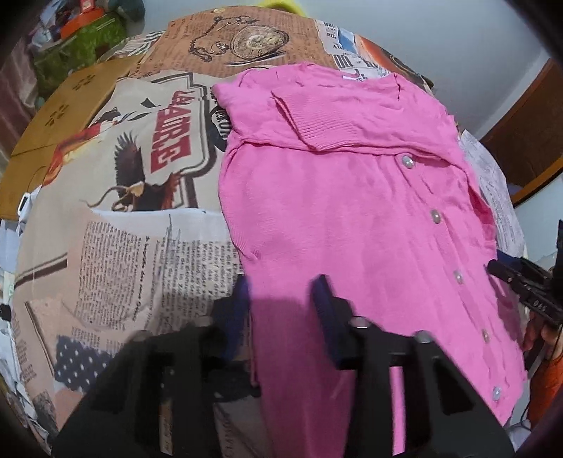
Question: What's the depth of the surface at (440,165) in this frame? Roughly is fine. Tell me briefly.
Answer: 20 centimetres.

Question: What's the depth of the surface at (241,381) in this frame? Roughly is fine. Tell me briefly.
Answer: 9 centimetres.

Question: What's the depth of the surface at (269,379) in this frame? Roughly is fine. Tell me briefly.
Answer: 9 centimetres.

Question: What's the depth of the surface at (185,311) in this frame? Roughly is fine. Tell me briefly.
Answer: 11 centimetres.

